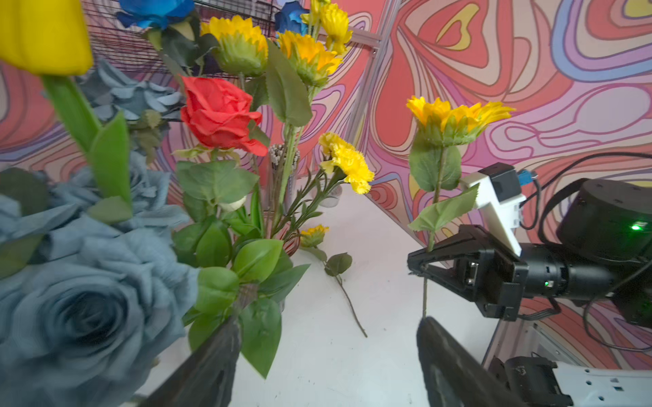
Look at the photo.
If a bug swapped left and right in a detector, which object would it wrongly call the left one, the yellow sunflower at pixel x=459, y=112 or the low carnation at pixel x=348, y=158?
The yellow sunflower
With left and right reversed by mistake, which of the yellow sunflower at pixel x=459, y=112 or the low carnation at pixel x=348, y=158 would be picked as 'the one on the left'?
The yellow sunflower
